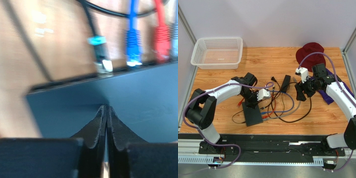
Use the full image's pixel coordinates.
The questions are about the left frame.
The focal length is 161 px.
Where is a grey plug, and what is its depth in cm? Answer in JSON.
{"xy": [177, 35], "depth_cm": 14.8}
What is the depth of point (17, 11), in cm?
13.3
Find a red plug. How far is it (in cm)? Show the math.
Location: (161, 41)
Edge pixels: (162, 25), (162, 63)
Size in the image = 63 − 25 = 38 px
Real size ≈ 3.4 cm
Distance = focal length × real size ÷ size in the image = 161 × 3.4 ÷ 38 = 14.4 cm
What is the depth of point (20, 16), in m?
0.14
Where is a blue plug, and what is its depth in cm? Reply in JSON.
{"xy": [132, 48], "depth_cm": 14.4}
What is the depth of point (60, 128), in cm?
15.6
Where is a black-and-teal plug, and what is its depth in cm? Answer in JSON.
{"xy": [100, 55], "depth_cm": 14.6}
